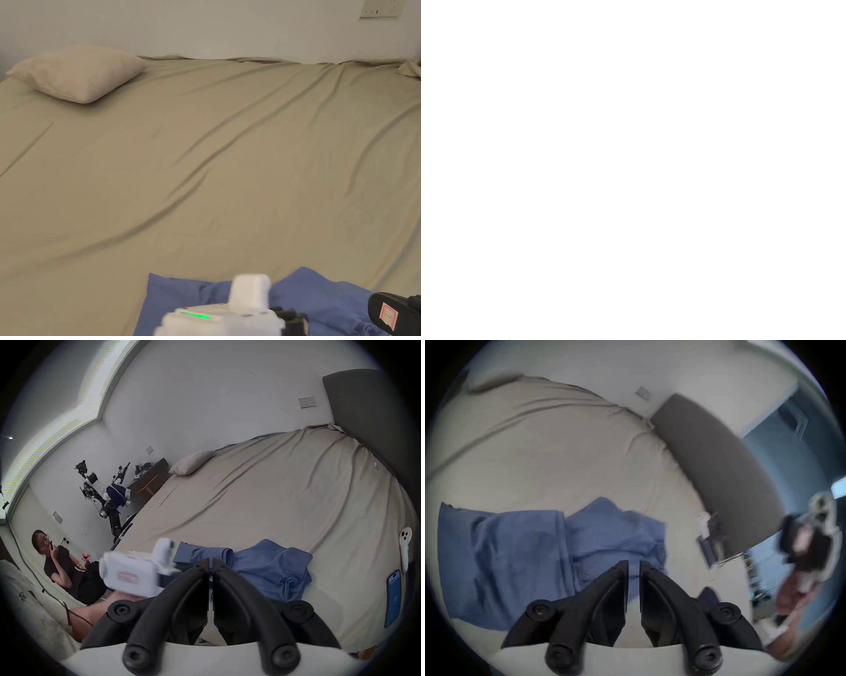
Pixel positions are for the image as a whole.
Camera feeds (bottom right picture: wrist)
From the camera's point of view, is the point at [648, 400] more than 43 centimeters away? yes
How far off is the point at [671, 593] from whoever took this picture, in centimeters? 5.9 centimeters
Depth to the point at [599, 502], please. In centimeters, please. 23.9 centimeters
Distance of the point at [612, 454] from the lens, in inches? 14.7 inches
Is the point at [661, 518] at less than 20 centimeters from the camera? no
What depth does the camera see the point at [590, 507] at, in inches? 8.7 inches
